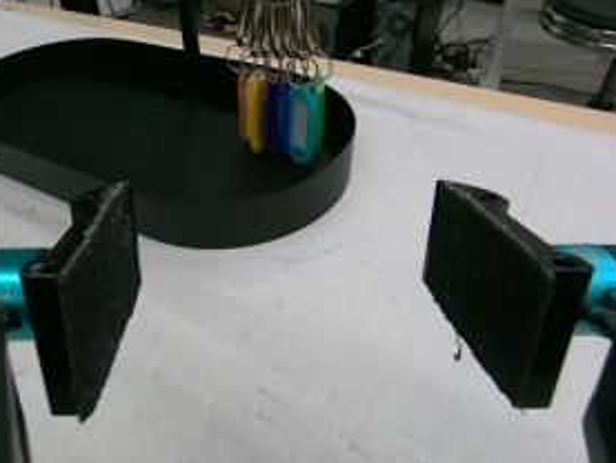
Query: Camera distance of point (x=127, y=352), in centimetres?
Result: roughly 19.2 centimetres
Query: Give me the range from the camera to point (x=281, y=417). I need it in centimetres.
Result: roughly 17.5 centimetres
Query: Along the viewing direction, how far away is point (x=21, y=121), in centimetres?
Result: roughly 33.8 centimetres
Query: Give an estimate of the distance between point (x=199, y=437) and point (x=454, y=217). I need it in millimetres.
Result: roughly 121 millimetres
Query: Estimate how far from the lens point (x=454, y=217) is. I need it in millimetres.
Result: roughly 104 millimetres
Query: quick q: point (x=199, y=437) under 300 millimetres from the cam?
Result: yes
